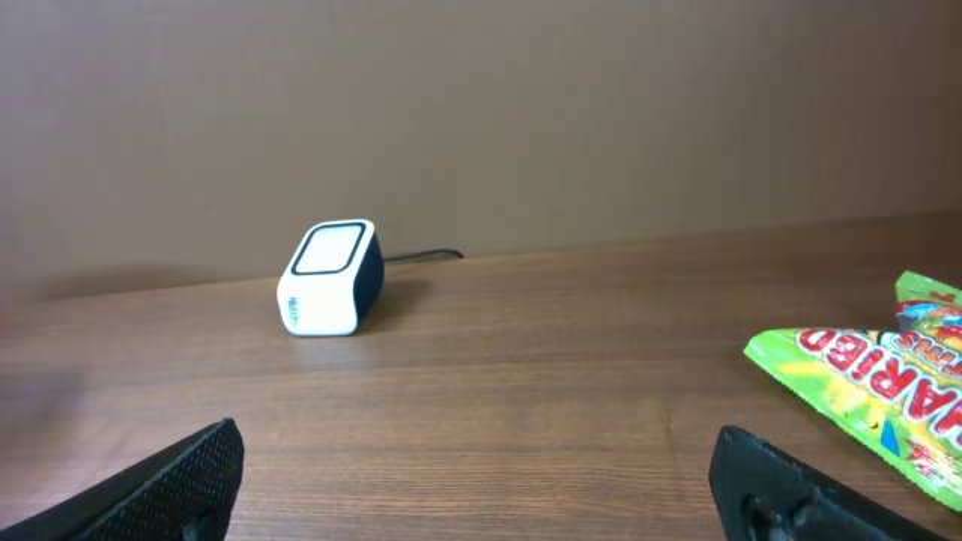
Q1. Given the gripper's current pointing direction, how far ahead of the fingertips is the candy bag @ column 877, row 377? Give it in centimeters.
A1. 17.1 centimeters.

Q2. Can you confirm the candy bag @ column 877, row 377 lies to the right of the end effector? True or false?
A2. True.

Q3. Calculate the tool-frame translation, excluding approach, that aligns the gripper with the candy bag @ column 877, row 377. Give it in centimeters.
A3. Right: 24.4 centimeters; down: 11.3 centimeters.

